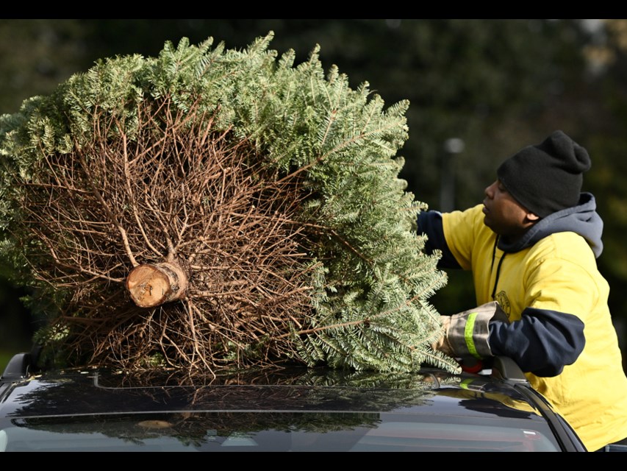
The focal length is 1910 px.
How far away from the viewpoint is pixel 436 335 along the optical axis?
7.21 meters

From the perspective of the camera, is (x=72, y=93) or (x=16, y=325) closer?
(x=72, y=93)

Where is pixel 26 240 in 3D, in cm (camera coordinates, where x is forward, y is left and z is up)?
(742, 112, -2)

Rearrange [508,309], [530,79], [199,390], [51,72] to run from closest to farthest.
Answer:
[199,390], [508,309], [51,72], [530,79]

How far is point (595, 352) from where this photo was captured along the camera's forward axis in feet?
25.5

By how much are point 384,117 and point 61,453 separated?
252cm

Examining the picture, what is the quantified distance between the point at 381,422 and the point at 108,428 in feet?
2.67

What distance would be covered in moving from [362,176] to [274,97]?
46 centimetres

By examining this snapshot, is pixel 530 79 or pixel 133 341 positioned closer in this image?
pixel 133 341

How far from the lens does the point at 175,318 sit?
701 cm

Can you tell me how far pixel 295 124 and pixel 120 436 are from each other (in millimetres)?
1962

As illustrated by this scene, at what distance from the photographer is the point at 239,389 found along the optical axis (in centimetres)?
617

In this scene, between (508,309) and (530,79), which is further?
(530,79)

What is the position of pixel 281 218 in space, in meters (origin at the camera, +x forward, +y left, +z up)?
(7.10, 0.12, 0.06)

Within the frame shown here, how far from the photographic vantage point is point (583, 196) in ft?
29.0

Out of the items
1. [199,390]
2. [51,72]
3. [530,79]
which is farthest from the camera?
[530,79]

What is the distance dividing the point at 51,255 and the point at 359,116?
4.21ft

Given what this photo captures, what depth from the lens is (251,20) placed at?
183 ft

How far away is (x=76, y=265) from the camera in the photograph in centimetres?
707

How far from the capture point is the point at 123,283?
684cm

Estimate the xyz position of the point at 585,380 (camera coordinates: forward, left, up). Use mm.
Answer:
(7720, -1100, -587)

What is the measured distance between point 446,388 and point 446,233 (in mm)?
3014

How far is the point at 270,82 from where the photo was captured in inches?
297
